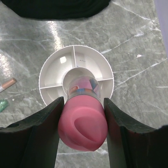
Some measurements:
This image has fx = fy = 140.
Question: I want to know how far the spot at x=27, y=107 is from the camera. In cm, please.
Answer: 35.0cm

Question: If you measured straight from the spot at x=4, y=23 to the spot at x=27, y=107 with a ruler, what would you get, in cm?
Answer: 21.1cm

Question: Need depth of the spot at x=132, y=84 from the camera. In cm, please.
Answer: 39.4cm

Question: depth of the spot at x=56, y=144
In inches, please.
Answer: 4.4in

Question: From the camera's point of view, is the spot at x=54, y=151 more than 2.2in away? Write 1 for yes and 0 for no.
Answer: 1

